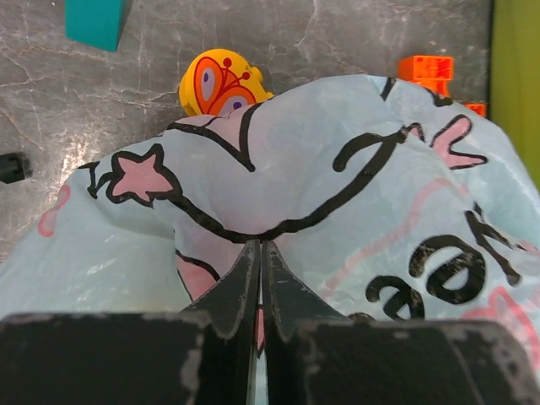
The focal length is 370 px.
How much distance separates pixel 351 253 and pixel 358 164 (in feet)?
0.104

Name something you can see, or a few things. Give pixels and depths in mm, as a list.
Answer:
- orange block (425,68): 249 mm
- teal block (96,20): 186 mm
- yellow toy (223,82): 192 mm

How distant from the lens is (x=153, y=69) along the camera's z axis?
20.9 cm

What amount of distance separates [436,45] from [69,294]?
28.0 cm

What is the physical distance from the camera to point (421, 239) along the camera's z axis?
12.2cm

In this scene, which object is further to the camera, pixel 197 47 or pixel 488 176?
pixel 197 47

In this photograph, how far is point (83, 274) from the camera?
0.438ft

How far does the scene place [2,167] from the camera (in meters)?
0.183

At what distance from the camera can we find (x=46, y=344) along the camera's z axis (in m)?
0.032

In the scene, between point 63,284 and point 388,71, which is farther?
point 388,71

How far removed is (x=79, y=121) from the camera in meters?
0.200

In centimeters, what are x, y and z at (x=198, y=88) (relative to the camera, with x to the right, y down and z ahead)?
(-3.7, -5.9, 18.8)

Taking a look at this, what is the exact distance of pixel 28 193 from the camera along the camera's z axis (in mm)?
198

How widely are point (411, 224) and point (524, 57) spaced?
20.4 centimetres

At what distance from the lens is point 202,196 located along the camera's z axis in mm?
142

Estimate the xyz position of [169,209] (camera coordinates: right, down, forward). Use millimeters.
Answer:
(-39, 3, 140)

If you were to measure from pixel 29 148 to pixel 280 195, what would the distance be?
14.8 centimetres
